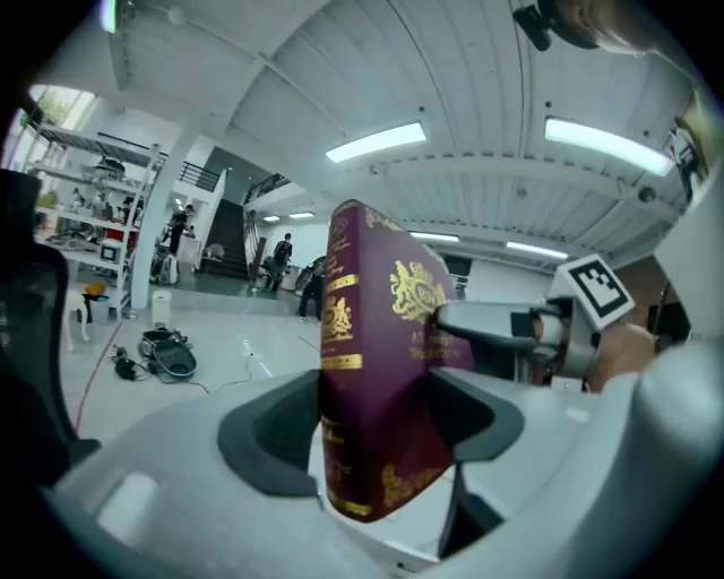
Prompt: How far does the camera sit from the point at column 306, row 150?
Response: It's about 2.17 m away.

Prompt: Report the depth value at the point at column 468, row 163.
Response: 1.58 m or so.

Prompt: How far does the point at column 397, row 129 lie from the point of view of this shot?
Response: 1.16 m or so.

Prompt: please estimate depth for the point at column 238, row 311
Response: Around 2.50 m.

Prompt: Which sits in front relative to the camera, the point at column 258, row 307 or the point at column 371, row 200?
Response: The point at column 258, row 307, by the look of it.

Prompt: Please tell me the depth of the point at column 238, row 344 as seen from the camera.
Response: Somewhere near 1.64 m.

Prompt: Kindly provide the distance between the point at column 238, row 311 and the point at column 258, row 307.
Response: approx 0.38 m

